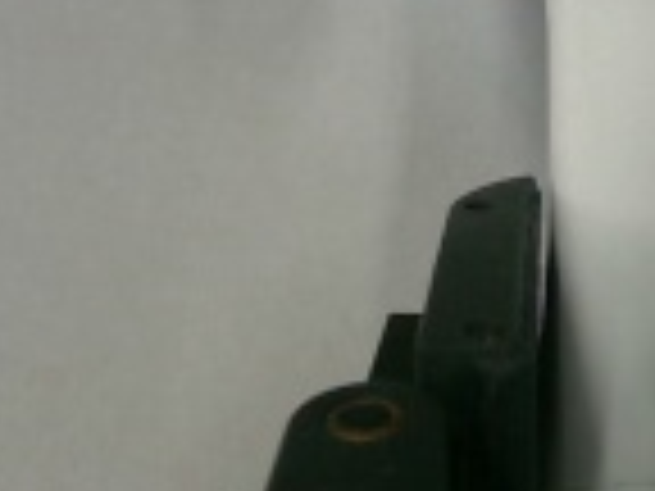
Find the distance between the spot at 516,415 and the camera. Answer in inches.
2.6 inches

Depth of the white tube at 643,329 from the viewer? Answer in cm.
7.6 centimeters

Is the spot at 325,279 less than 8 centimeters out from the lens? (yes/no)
no

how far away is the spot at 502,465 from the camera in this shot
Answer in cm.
6.8 centimeters

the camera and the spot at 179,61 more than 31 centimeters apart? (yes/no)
no

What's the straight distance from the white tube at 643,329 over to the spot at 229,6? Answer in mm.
110 millimeters

